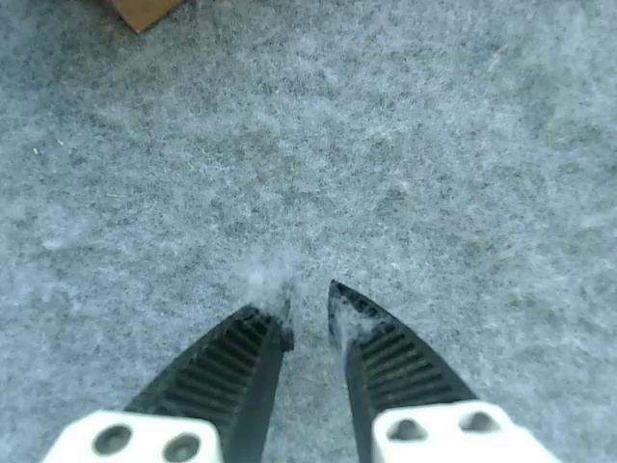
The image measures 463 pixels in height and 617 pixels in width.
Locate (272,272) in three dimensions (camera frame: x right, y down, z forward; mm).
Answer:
(-11, 13, 135)

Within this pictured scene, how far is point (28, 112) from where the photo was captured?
143 millimetres

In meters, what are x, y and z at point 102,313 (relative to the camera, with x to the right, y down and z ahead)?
(-0.064, 0.026, 0.137)

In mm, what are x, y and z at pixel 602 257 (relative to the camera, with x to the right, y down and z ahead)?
(89, 8, 132)

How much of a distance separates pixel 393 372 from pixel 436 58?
0.098 metres

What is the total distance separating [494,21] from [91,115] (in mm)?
133

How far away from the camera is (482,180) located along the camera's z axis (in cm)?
13.5

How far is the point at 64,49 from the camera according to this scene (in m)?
0.144

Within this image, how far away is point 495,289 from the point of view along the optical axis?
0.435 feet

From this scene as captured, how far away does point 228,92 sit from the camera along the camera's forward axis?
14.0 cm

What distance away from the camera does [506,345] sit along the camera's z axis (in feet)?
0.431

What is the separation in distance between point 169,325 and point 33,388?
47mm

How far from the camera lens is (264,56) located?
0.461ft

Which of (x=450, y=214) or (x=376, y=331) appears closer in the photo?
(x=376, y=331)

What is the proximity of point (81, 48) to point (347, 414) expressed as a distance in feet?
0.474

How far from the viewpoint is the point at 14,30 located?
0.145 meters

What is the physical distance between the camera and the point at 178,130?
140 millimetres

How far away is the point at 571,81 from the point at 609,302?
0.226 feet

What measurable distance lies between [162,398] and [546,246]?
0.378 ft

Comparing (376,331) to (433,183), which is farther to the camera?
(433,183)
